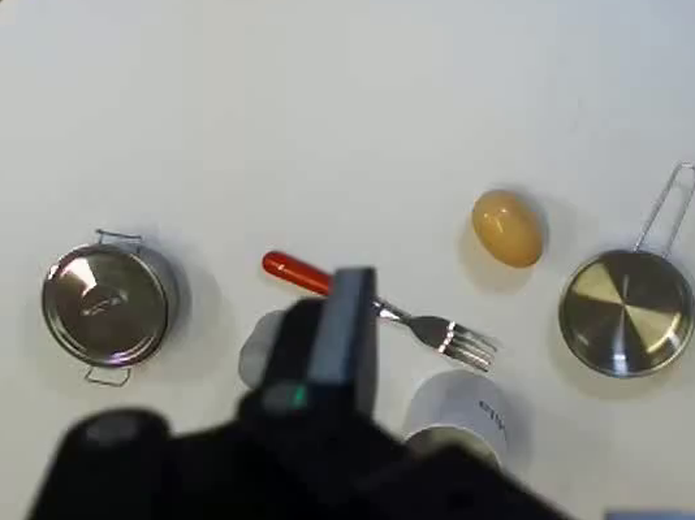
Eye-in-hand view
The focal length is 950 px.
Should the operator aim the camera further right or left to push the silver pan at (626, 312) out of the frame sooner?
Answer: left
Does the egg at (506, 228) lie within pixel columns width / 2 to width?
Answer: yes
